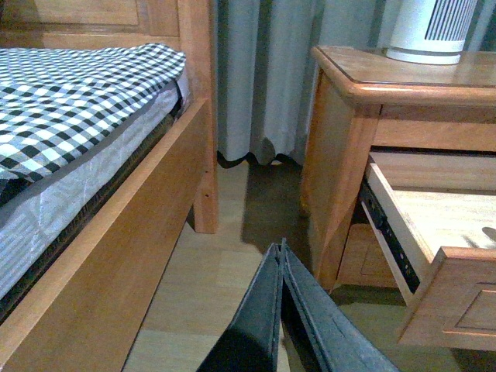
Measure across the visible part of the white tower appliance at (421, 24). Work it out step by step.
Actual size ≈ 12.0 cm
Edge pixels: (397, 17), (465, 38)
Size in the image = √((465 − 397)² + (38 − 17)²) = 71 px
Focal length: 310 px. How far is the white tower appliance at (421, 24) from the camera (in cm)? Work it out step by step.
Distance = focal length × actual size / size in the image = 310 × 12.0 / 71 = 52.4 cm
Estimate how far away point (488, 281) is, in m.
0.265
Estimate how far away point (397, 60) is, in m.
0.586
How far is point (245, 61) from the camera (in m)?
0.943
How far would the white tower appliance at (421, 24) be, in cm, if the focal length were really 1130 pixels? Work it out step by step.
Distance = focal length × actual size / size in the image = 1130 × 12.0 / 71 = 191.0 cm
